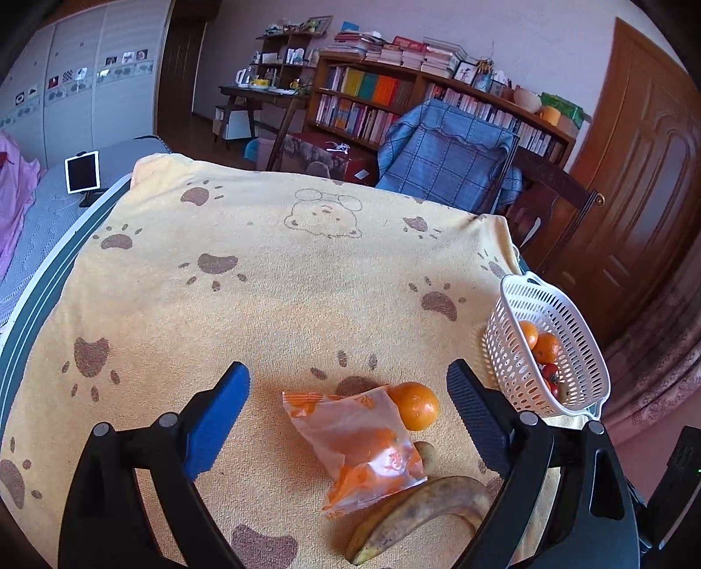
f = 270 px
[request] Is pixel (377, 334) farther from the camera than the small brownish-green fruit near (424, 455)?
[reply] yes
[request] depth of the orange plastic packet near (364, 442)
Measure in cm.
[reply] 13.4 cm
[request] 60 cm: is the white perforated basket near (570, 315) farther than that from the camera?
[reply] no
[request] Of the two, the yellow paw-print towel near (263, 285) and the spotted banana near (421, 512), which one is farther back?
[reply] the yellow paw-print towel
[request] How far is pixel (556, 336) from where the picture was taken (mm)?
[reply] 277 mm
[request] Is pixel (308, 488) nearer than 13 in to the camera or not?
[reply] yes
